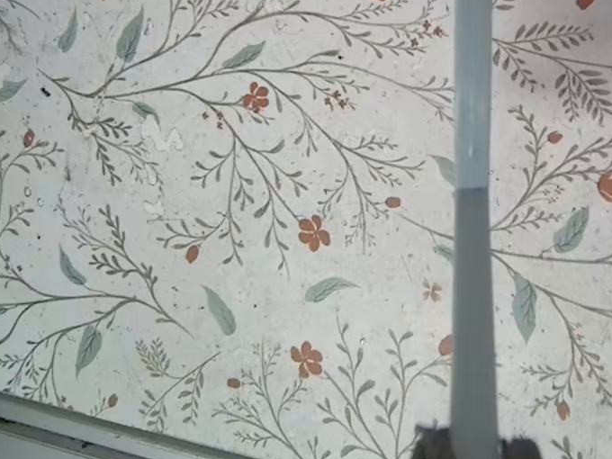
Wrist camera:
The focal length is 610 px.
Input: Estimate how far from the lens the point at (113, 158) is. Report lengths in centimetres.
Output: around 39.4 cm
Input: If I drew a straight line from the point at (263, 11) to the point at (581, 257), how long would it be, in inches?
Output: around 7.9 in
